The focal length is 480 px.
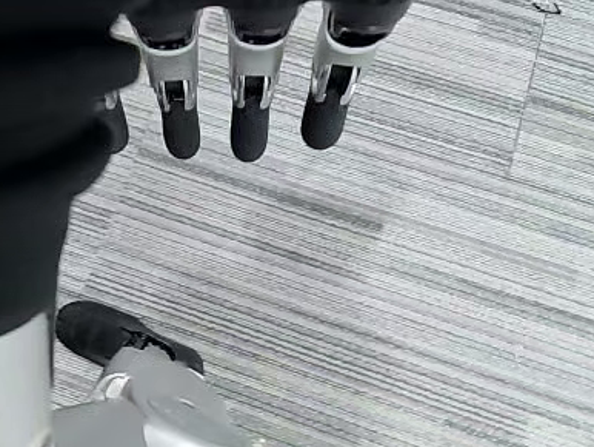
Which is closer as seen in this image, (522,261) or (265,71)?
(265,71)

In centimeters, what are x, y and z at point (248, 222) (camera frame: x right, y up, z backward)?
(-6.1, 0.1, -61.0)

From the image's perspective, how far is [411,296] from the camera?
61.5 centimetres

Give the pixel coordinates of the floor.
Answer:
(534, 275)

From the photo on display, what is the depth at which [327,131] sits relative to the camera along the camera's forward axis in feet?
0.62

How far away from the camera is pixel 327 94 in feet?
0.55

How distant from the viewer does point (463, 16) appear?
728 mm

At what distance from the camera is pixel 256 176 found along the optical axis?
0.63 meters

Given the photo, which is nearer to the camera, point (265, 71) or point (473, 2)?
point (265, 71)

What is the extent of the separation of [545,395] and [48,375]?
2.094ft

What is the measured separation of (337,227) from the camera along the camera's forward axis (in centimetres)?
62.4

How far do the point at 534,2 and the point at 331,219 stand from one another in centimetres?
41.2

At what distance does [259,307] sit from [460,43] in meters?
0.44

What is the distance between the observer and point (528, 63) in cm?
72.3

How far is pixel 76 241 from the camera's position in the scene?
1.889ft

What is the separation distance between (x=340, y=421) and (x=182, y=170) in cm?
36.2

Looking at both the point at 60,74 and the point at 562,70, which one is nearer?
the point at 60,74

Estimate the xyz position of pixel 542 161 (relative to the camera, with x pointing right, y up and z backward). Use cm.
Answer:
(30.0, 7.5, -68.8)
